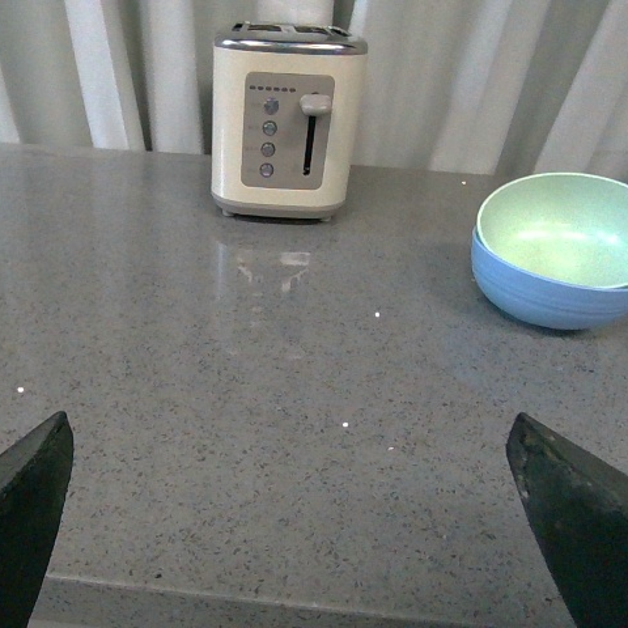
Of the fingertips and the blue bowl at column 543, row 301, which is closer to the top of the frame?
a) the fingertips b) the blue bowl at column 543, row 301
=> b)
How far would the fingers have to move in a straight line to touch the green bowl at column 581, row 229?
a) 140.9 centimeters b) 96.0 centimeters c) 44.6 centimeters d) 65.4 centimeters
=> c)
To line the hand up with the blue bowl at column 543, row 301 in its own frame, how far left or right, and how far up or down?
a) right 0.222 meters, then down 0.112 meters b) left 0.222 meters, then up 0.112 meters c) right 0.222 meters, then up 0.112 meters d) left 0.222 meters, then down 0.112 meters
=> a)
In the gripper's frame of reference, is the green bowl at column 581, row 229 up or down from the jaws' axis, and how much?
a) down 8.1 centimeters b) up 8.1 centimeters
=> a)
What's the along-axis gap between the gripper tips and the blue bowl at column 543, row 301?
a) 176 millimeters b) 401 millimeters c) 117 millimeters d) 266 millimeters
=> d)
